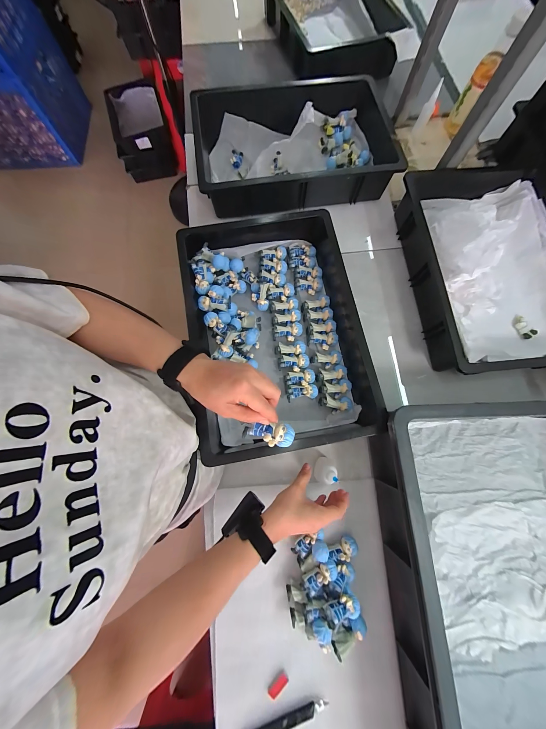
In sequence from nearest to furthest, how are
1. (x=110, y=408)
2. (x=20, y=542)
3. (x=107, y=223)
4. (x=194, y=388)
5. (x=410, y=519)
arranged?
(x=20, y=542) → (x=110, y=408) → (x=194, y=388) → (x=410, y=519) → (x=107, y=223)

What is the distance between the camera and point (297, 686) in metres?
0.375

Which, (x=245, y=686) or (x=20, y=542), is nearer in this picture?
(x=20, y=542)

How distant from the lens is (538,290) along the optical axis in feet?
1.672

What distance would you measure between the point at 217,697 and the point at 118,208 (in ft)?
7.540

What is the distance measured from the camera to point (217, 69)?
0.786m

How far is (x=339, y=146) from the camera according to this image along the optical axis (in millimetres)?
613

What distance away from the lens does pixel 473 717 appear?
36.7cm

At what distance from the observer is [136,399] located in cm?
25.5

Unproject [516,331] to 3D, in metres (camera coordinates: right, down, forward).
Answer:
(0.528, -0.071, 0.518)

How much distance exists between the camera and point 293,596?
1.244 feet

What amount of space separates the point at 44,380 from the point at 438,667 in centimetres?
54.7

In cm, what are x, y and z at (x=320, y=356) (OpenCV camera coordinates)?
(9.6, -1.6, 47.6)

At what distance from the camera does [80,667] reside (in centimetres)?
23.0

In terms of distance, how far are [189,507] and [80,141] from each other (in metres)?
2.328

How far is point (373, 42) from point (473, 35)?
0.704 metres

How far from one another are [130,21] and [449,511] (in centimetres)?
199.2

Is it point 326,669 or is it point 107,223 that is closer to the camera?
point 326,669

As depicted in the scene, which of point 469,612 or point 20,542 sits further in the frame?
point 469,612

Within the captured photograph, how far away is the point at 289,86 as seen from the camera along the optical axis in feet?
1.902

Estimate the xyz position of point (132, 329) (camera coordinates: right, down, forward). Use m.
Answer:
(-0.170, -0.042, 0.288)

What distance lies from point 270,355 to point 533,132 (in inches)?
32.69

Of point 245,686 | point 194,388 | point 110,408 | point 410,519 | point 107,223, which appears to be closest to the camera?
point 110,408
